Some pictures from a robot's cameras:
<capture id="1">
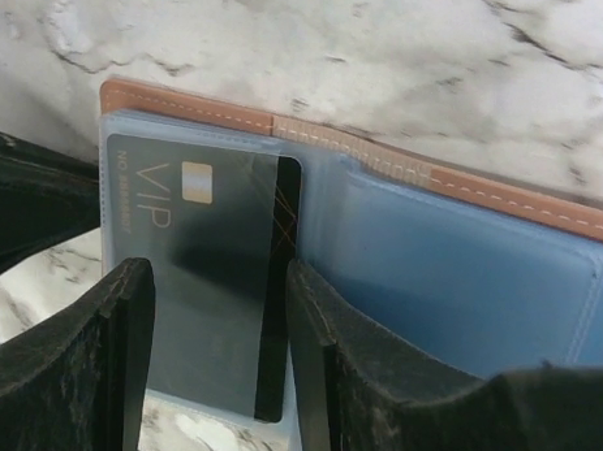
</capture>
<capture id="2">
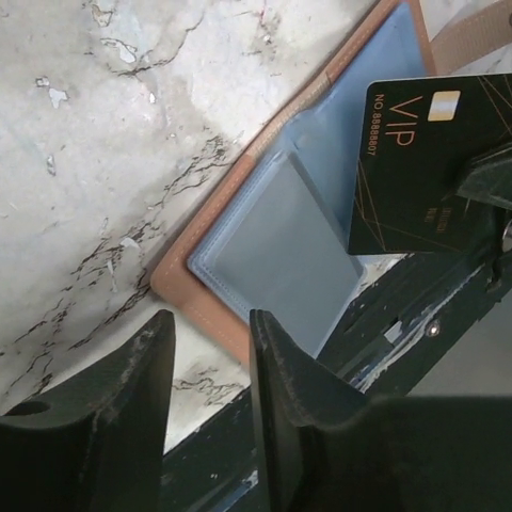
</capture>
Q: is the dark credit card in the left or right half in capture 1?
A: Left
